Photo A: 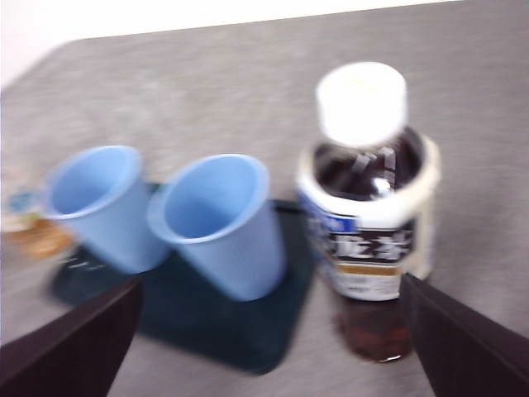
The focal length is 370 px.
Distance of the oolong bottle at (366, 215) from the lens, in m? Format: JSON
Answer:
{"answer_m": 0.152}
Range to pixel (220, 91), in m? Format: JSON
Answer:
{"answer_m": 0.551}
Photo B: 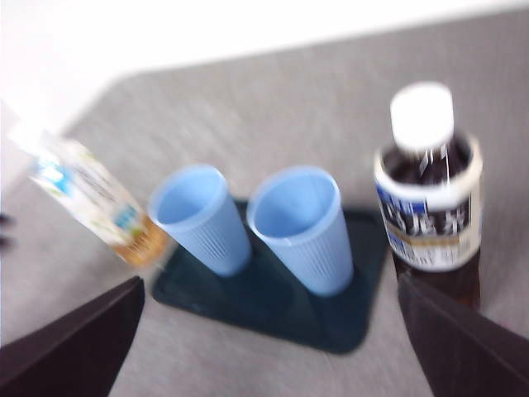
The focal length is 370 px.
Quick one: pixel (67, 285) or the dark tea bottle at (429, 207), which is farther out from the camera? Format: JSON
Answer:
{"answer": "pixel (67, 285)"}
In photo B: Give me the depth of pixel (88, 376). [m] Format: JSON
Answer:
{"answer_m": 0.092}
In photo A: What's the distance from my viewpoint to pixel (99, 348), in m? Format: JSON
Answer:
{"answer_m": 0.097}
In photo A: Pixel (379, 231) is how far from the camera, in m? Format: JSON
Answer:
{"answer_m": 0.158}
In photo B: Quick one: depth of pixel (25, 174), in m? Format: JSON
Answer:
{"answer_m": 0.798}
